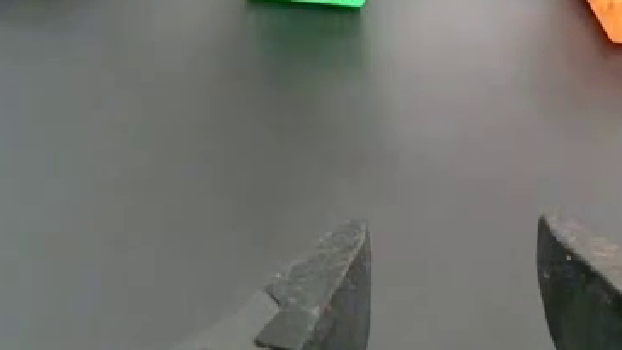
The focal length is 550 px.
Q1. whats closer to the camera the spot at pixel (x=588, y=188) or the spot at pixel (x=60, y=245)
Reply in plain English.
A1. Of the spot at pixel (x=588, y=188) and the spot at pixel (x=60, y=245), the one in front from the camera's view is the spot at pixel (x=60, y=245).

Q2. In three-dimensional space, how far apart are the spot at pixel (x=60, y=245) and the spot at pixel (x=97, y=103)? Reply in plain English.
A2. The spot at pixel (x=60, y=245) and the spot at pixel (x=97, y=103) sit about 96 millimeters from each other.

Q3. distance from camera to the spot at pixel (x=14, y=123)? Reply in plain English.
A3. From the lens, the spot at pixel (x=14, y=123) is about 309 millimeters away.

Q4. Estimate how far from the lens the spot at pixel (x=224, y=238) is. Reply in plain English.
A4. The depth of the spot at pixel (x=224, y=238) is 266 millimeters.

